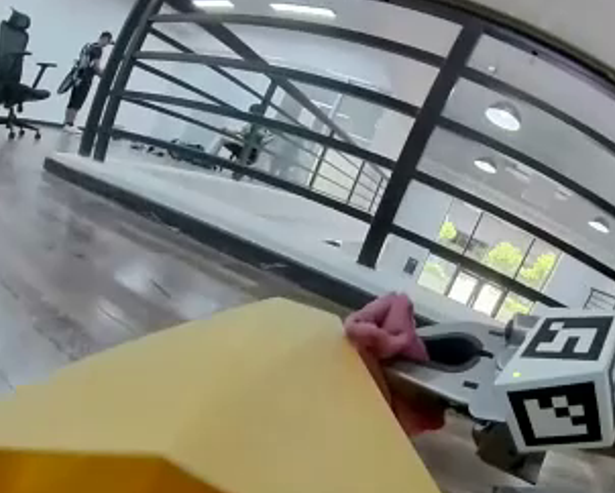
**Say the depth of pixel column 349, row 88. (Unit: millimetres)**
993

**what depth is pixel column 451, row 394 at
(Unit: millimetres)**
179

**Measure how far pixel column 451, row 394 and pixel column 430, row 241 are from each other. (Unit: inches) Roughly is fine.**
30

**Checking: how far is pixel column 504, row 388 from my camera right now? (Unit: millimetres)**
132

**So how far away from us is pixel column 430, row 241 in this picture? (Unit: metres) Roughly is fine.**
0.88

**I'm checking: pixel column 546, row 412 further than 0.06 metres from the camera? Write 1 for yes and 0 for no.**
1

